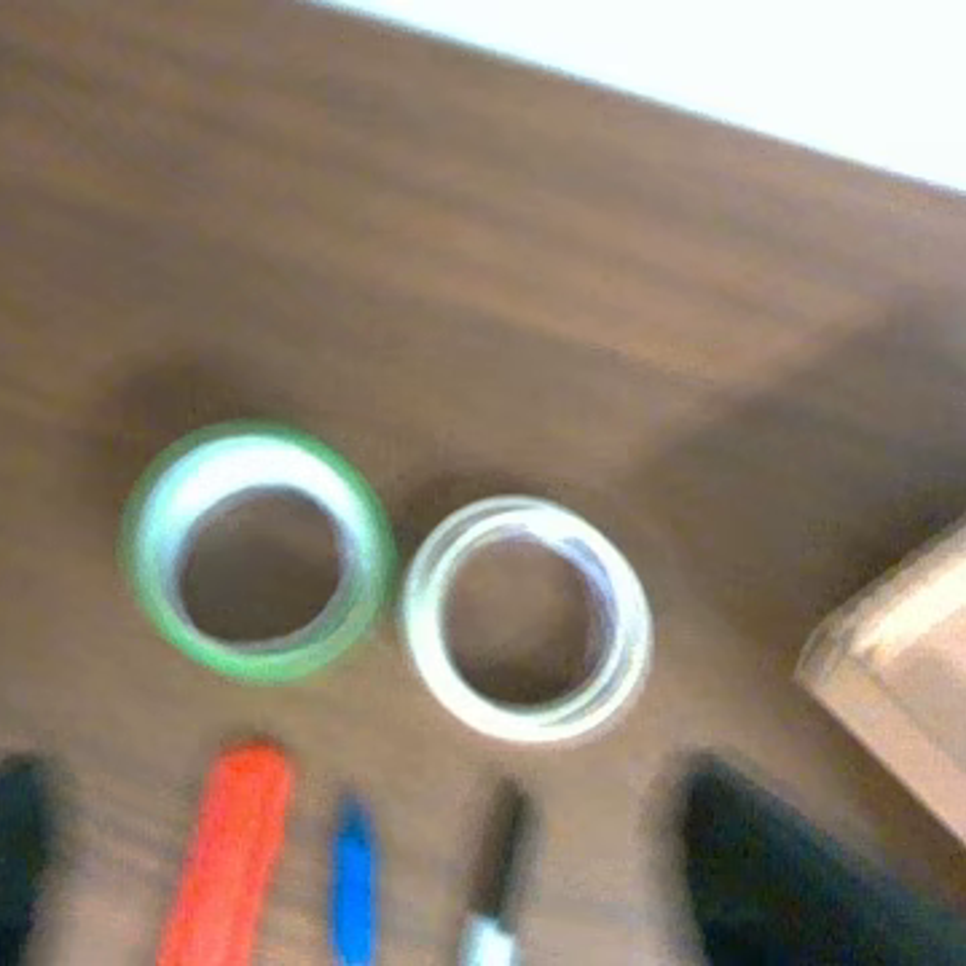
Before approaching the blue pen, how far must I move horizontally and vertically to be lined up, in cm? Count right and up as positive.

[-0.6, -19.9]

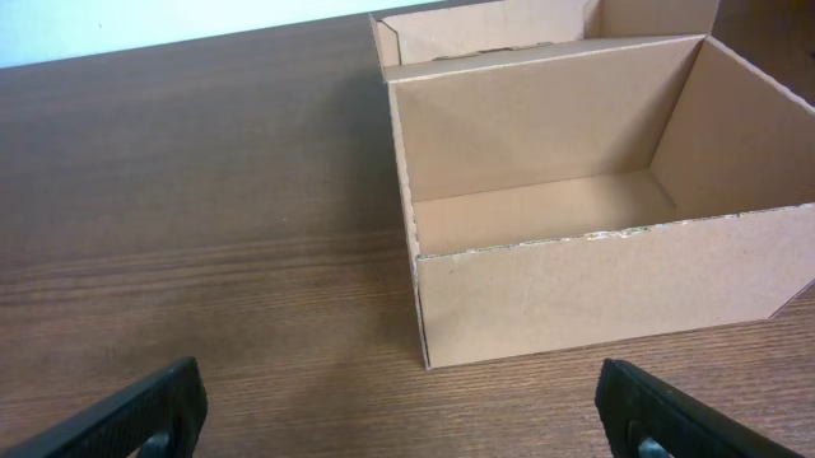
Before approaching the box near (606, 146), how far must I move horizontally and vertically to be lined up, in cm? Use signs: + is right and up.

[+14.3, +0.2]

